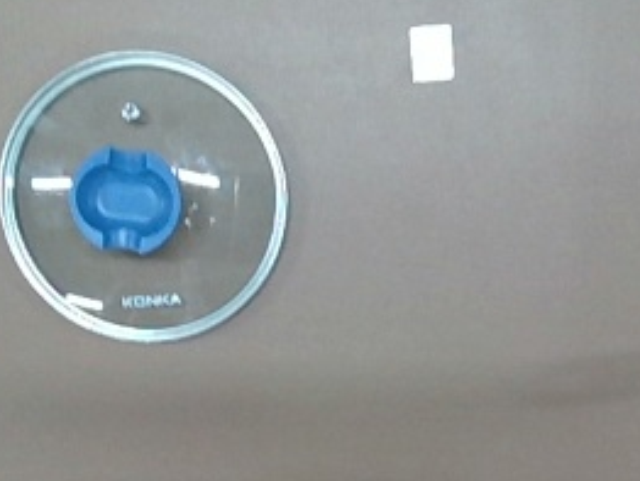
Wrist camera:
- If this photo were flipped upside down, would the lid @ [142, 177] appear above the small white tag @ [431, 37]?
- yes
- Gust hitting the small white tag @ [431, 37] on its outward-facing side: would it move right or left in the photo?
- left
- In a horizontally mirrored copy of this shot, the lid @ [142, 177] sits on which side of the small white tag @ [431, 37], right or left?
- right
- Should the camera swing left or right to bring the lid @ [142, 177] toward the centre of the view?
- left
